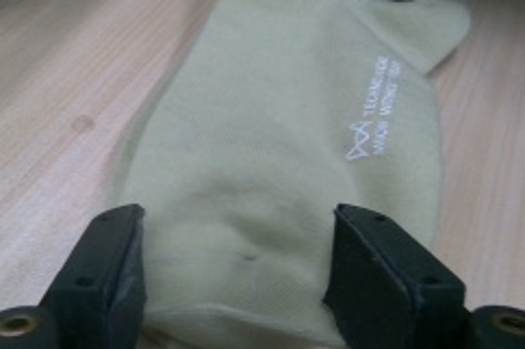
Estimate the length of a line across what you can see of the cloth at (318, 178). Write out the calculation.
Actual size ~ 7.4 cm
Edges: (155, 106), (433, 229)
Apparent size = sqrt((433 - 155)**2 + (229 - 106)**2) = 304 px
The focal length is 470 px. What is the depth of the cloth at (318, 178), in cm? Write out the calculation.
Distance from the camera = focal length * actual size / apparent size = 470 * 7.4 / 304 = 11.4 cm
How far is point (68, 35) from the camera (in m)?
0.148
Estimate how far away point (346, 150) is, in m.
0.120
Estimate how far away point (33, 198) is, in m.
0.118
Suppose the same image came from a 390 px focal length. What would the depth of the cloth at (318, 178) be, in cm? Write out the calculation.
Distance from the camera = focal length * actual size / apparent size = 390 * 7.4 / 304 = 9.5 cm
